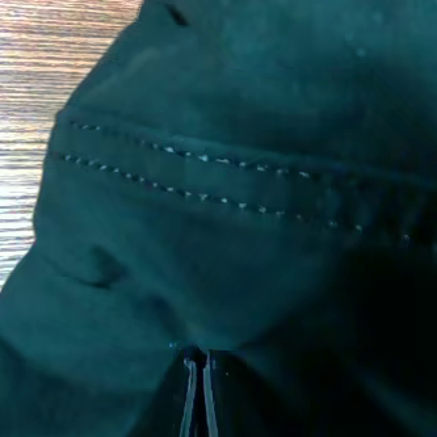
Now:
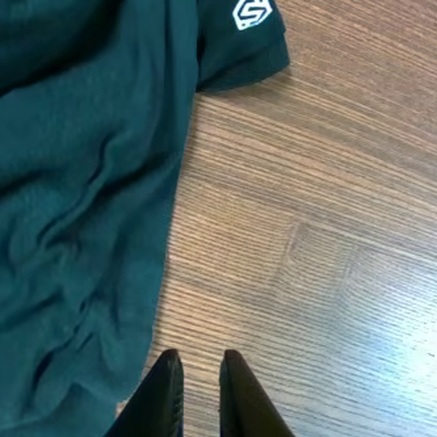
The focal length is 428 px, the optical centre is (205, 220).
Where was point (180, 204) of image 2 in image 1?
out of view
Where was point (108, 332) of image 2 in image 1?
out of view
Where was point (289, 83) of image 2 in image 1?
out of view
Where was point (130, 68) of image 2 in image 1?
out of view
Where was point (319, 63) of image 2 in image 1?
out of view
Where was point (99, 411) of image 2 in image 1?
out of view
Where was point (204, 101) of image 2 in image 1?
out of view
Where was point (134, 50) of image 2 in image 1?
out of view
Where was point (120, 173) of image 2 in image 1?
out of view
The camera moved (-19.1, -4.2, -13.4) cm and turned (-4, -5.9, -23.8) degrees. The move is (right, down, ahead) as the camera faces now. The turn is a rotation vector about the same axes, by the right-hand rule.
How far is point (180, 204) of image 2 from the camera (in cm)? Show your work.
In image 1: out of view, so can't triangulate
Depth ≈ 21.4 cm
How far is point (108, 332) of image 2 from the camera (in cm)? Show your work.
In image 1: out of view, so can't triangulate
Depth ≈ 18.3 cm
